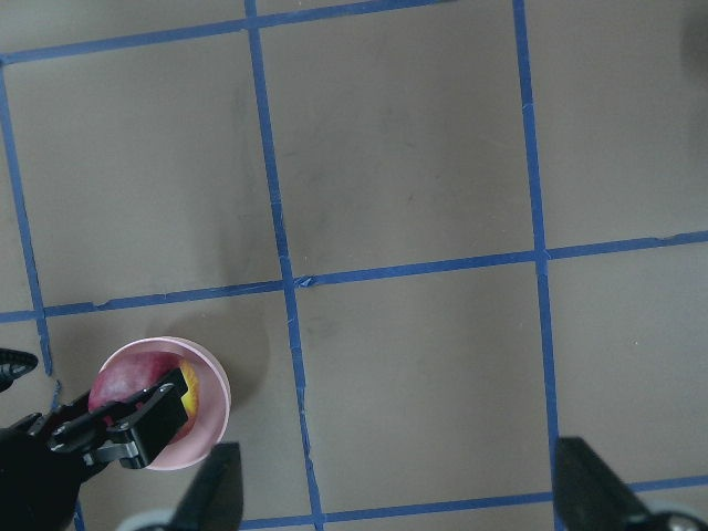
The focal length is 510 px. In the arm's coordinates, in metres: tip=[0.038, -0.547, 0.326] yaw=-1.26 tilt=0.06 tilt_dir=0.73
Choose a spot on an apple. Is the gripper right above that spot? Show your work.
Apple: at (131, 373)
Spot straight below the gripper: (380, 311)
Gap right in the image ≈ -0.206 m
Gap up in the image ≈ -0.038 m
Image right, in the arm's axes = (cos(yaw), sin(yaw)) = (cos(-1.26), sin(-1.26)) = (0.306, -0.952)
Image up, in the arm's axes = (-sin(yaw), cos(yaw)) = (0.952, 0.306)
Move = gap right × image right + gap up × image up = -0.206 × (0.306, -0.952) + (-0.038) × (0.952, 0.306) = (-0.099, 0.184) m
New position = tip + move = (0.038, -0.547) + (-0.099, 0.184) = (-0.061, -0.363) m
Distance to move = √((-0.099)² + 0.184²) = 0.209 m
Lined up (within 0.02 m)? 0.209 ≥ 0.02, so no
